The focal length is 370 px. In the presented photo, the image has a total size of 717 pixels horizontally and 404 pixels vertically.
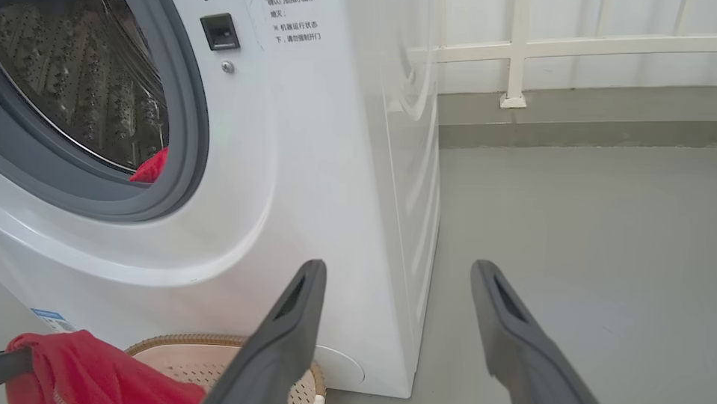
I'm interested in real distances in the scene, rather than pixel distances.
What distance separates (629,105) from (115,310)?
3.748 feet

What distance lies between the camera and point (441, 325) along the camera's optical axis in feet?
1.782

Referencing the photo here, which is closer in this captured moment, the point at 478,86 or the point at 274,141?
the point at 274,141

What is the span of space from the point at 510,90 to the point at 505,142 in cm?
14.0

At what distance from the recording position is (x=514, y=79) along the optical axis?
915 millimetres

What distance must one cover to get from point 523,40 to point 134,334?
38.28 inches

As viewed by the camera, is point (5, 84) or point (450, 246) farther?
point (450, 246)

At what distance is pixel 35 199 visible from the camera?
413 mm

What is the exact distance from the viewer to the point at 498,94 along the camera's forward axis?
3.284ft

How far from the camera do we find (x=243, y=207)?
0.330 metres

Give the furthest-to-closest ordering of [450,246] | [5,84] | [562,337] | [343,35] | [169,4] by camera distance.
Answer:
[450,246]
[562,337]
[5,84]
[169,4]
[343,35]

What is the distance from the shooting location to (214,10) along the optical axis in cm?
23.6

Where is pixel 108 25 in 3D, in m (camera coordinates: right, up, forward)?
(-0.405, 0.286, 0.614)

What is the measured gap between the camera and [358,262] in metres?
0.312

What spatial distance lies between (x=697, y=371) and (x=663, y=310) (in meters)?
0.096

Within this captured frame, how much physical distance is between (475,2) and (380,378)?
869mm

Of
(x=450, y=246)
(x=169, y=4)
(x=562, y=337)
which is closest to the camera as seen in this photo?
(x=169, y=4)

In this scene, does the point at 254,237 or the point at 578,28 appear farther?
the point at 578,28

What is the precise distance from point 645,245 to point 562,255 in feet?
0.475

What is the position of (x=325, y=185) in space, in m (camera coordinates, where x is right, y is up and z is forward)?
(-0.024, 0.012, 0.271)

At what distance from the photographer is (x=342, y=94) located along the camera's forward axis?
0.225 m

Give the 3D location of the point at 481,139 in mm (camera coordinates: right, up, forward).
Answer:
(322, 163, 933)

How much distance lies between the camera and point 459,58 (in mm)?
911
